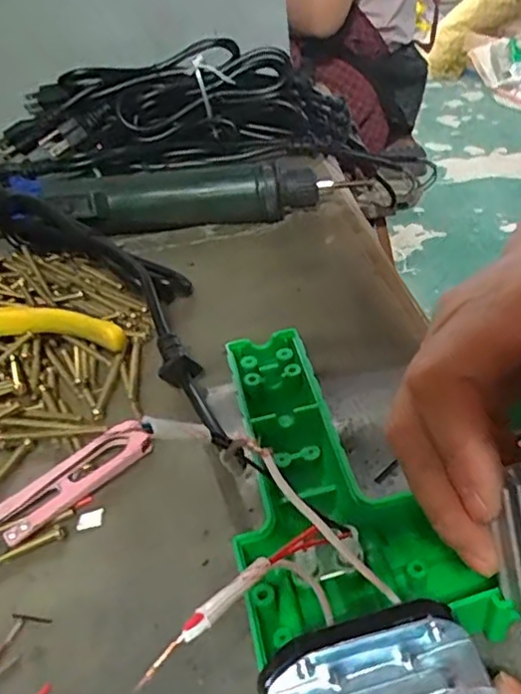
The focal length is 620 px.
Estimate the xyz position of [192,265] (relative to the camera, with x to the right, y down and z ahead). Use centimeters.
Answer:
(-4.3, -5.3, 41.9)

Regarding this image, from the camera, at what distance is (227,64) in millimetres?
579

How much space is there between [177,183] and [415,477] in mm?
341

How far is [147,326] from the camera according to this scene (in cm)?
36.4

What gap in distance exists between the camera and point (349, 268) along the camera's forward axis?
1.311ft

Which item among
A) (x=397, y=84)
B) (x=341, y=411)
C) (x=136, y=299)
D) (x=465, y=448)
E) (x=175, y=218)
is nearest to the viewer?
(x=465, y=448)

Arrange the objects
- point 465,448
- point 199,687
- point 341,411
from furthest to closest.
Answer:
point 341,411 > point 199,687 > point 465,448

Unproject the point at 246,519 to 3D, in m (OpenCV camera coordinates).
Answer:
(-0.005, 0.068, 0.242)

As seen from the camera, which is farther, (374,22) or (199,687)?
(374,22)

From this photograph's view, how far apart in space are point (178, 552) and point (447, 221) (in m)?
1.94

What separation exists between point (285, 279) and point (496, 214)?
5.987ft

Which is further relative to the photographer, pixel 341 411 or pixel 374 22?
pixel 374 22

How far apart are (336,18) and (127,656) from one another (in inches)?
38.93

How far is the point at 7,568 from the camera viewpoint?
0.789ft

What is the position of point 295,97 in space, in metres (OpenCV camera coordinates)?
(0.035, -0.234, 0.591)

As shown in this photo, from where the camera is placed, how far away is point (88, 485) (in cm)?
25.9

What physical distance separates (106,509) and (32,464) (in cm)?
5.1

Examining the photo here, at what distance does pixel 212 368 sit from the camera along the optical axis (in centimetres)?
32.5

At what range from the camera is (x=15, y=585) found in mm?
234

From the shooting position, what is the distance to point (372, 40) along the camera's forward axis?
1049 mm

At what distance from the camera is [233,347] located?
0.920 ft

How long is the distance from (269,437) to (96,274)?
225mm

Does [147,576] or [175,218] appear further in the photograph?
[175,218]
